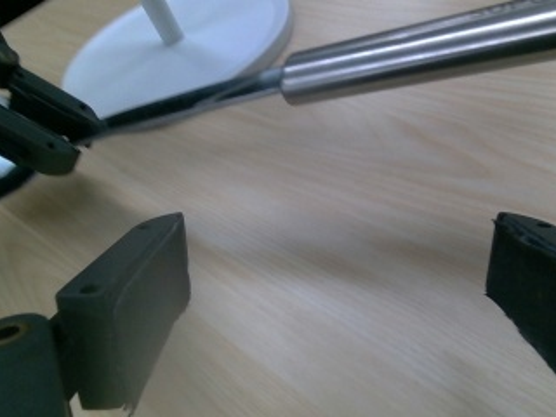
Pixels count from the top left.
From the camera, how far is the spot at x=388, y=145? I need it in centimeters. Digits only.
20.7
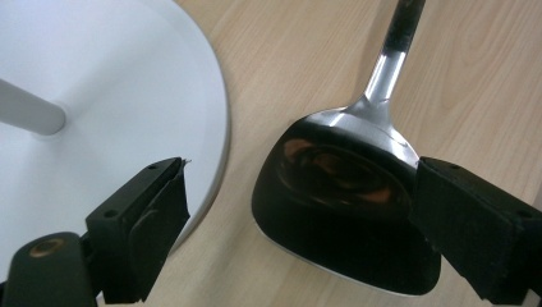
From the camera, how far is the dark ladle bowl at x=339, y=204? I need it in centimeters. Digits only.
14.6
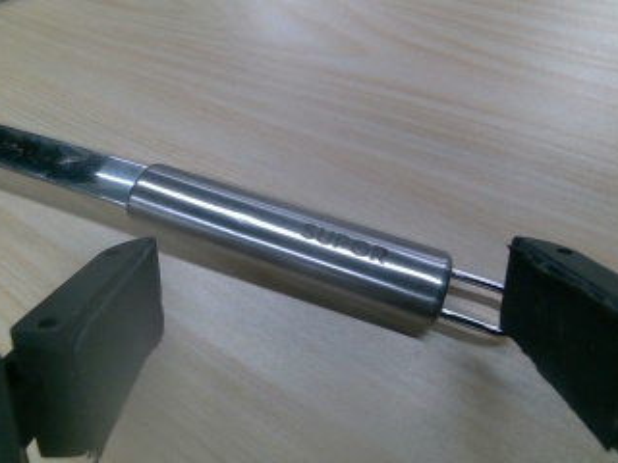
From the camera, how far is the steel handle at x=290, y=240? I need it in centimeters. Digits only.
12.7
